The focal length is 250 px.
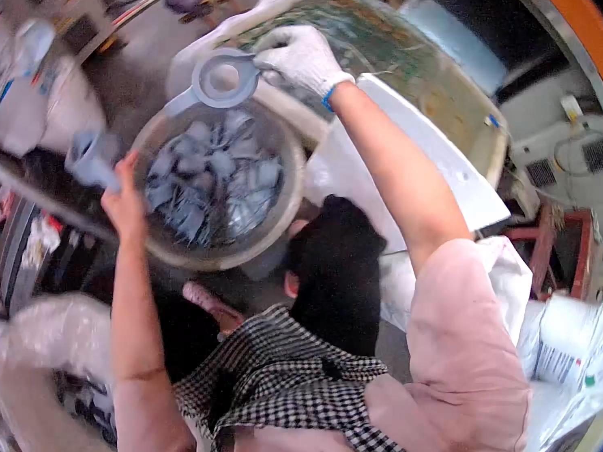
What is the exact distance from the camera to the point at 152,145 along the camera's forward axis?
0.683 metres

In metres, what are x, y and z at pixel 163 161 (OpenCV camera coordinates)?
(-0.440, -0.210, 0.697)

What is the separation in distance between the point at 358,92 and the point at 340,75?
2.6 centimetres

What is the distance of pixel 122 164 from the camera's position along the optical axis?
0.915ft

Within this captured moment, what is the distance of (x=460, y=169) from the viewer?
0.399 metres

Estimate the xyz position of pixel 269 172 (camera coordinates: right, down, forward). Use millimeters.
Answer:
(-102, -176, 800)

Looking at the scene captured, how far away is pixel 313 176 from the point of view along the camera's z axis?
750 millimetres

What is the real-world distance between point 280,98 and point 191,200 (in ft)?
1.347

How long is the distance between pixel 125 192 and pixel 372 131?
0.325m

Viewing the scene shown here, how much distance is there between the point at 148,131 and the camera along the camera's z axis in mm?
681

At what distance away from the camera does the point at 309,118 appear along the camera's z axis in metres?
0.590

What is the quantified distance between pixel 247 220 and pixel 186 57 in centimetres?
58.6

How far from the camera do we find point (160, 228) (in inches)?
26.92

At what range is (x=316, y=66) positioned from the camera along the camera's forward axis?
225 mm

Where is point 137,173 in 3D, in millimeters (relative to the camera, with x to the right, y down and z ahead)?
(-525, -172, 668)

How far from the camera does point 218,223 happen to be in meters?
0.764
